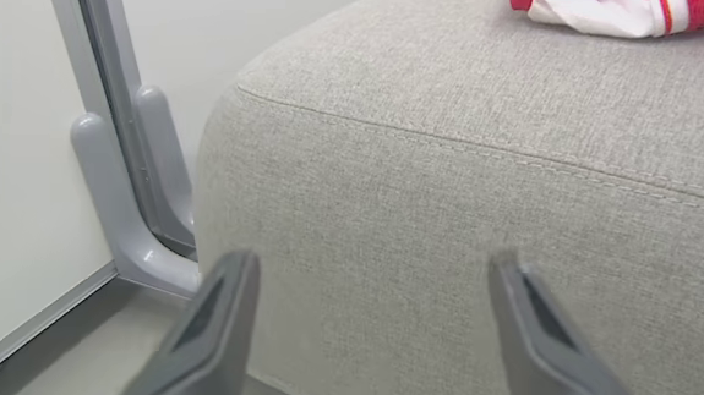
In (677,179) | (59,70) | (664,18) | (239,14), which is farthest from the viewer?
(239,14)

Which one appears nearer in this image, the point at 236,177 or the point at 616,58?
the point at 616,58

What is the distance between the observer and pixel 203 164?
408 mm

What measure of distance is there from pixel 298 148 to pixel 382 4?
6.31 inches

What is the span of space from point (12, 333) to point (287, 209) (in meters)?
0.371

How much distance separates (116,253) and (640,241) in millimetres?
555

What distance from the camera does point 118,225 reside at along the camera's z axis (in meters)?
0.647

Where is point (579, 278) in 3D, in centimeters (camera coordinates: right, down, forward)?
(10.4, 3.7, 26.4)

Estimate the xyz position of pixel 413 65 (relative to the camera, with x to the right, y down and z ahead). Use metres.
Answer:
(0.036, -0.076, 0.346)

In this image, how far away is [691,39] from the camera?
1.036ft

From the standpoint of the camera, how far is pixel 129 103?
25.50 inches

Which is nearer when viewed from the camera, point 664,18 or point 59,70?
point 664,18

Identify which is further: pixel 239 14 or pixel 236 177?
pixel 239 14

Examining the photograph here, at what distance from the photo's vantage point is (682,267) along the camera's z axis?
241 mm

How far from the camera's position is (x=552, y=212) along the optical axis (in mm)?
269

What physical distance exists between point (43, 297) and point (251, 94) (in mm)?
353

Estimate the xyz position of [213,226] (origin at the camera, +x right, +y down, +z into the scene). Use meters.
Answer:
(-0.093, 0.020, 0.412)

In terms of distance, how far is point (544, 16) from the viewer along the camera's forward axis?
1.133ft

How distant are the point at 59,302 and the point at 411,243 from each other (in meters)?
0.449

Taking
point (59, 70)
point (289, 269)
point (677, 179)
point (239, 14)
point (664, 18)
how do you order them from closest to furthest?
point (677, 179), point (664, 18), point (289, 269), point (59, 70), point (239, 14)

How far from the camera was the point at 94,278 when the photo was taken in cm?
64.4

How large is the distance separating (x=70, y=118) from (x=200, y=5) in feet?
0.654

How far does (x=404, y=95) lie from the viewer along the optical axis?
329mm
